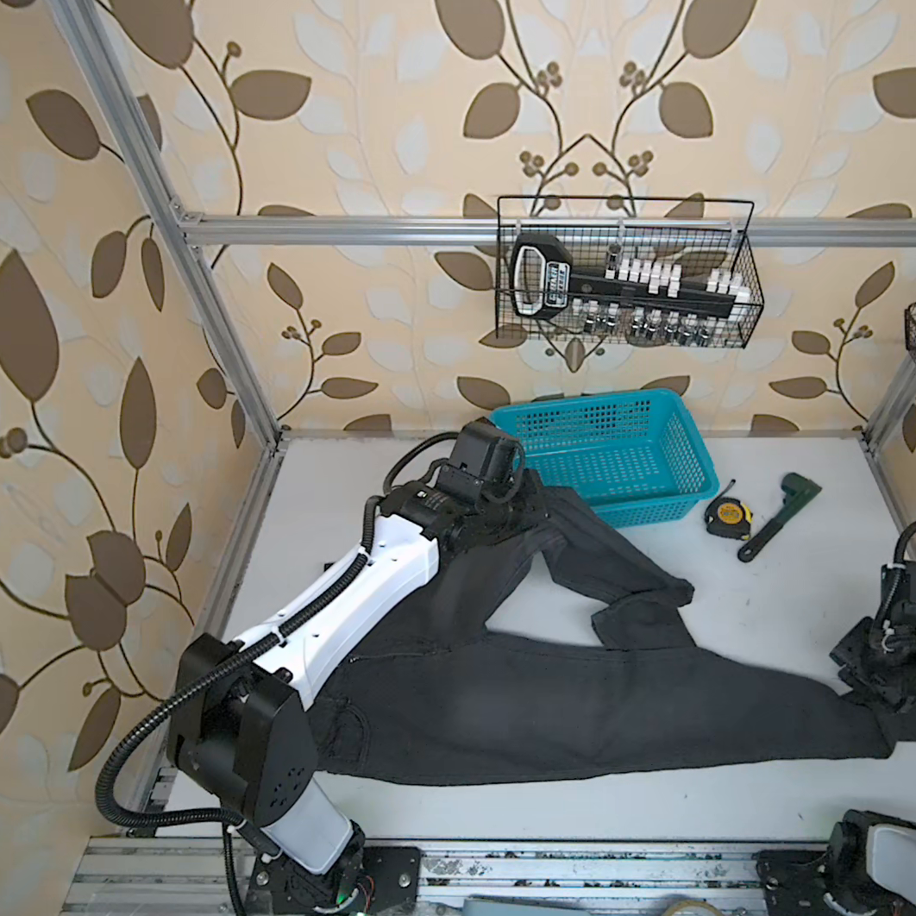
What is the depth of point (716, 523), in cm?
106.9
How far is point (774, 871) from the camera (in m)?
0.761
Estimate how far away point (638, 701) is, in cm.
88.8
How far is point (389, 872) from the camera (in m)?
0.761
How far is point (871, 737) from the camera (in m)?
0.833
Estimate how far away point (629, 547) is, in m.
0.862
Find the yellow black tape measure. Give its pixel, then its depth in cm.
(728, 517), 107.2 cm
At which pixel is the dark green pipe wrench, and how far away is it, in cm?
(797, 488), 112.8 cm
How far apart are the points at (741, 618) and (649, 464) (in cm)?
33.9
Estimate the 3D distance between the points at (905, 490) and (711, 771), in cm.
69.7
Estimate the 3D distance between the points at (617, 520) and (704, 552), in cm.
15.7
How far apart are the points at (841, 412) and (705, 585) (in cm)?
46.2
